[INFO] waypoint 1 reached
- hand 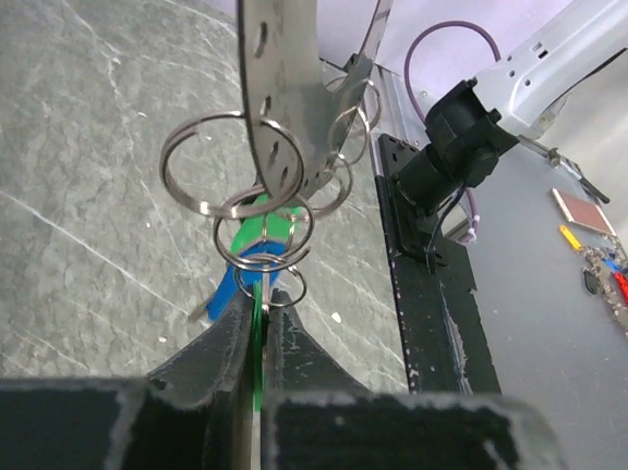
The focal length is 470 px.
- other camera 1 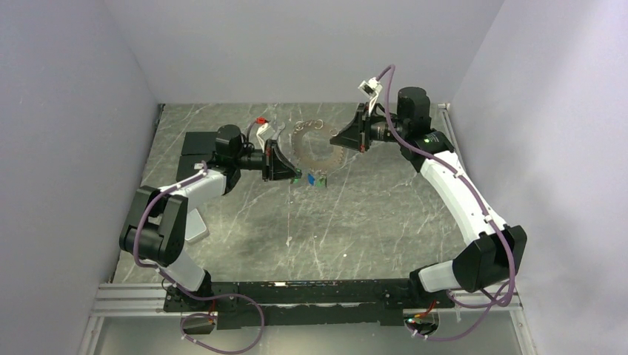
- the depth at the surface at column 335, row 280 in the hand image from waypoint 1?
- 451 millimetres
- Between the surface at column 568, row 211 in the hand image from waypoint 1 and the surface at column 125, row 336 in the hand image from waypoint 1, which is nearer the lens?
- the surface at column 125, row 336 in the hand image from waypoint 1
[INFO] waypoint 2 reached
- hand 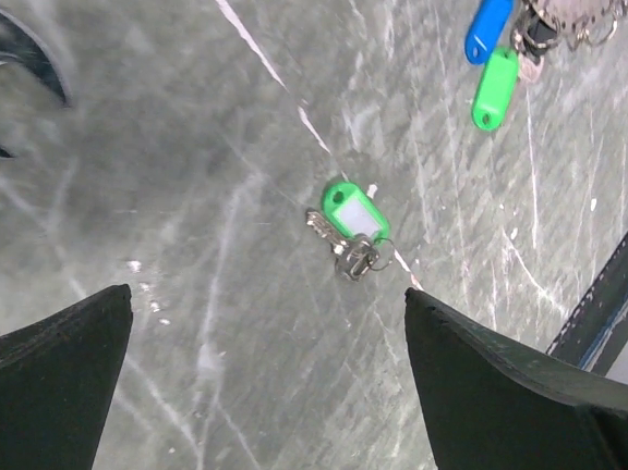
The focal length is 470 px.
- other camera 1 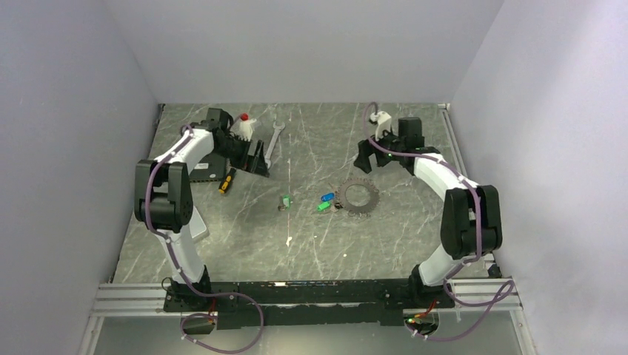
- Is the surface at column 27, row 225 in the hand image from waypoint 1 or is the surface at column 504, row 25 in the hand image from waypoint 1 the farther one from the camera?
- the surface at column 504, row 25 in the hand image from waypoint 1
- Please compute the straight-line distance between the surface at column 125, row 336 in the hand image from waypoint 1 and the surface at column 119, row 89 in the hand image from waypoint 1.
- 253 millimetres
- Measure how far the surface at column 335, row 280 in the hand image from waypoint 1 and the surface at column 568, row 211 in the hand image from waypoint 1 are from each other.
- 581 millimetres
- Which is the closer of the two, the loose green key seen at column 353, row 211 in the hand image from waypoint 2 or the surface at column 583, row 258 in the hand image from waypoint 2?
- the loose green key seen at column 353, row 211 in the hand image from waypoint 2
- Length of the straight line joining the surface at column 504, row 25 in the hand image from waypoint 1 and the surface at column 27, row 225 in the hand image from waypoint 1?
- 722 millimetres
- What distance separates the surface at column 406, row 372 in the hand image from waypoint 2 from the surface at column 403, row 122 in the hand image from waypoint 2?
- 159 millimetres
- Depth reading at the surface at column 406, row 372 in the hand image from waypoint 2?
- 307 millimetres
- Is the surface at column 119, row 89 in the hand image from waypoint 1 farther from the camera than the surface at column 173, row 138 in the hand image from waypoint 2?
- yes
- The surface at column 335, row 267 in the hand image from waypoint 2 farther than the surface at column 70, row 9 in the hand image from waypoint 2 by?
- 95 millimetres
